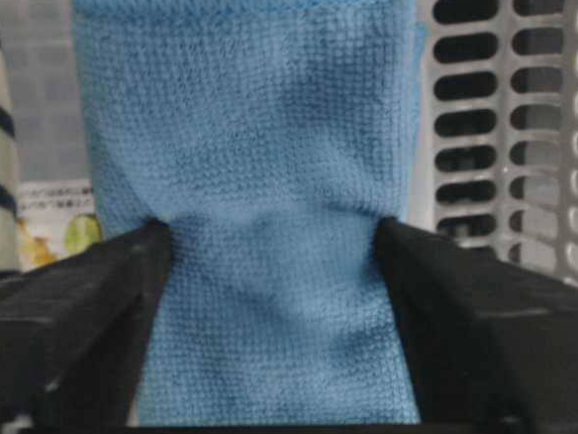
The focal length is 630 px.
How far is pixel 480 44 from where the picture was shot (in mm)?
239

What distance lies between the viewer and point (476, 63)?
0.789 ft

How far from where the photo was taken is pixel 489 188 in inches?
10.29

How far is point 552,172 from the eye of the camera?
9.97 inches

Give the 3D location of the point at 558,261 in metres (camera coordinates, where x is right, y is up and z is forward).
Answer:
(0.111, -0.018, 0.259)

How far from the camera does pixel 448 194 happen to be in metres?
0.263

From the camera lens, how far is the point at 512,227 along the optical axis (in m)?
0.264

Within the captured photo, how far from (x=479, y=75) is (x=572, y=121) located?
40 millimetres

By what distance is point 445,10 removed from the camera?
234 millimetres

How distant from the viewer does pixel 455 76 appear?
0.242 m

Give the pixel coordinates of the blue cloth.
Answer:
(254, 212)

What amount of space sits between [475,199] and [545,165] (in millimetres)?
30

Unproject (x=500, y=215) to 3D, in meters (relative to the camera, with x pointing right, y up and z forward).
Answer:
(0.088, 0.001, 0.263)

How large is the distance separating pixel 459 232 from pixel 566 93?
69 mm
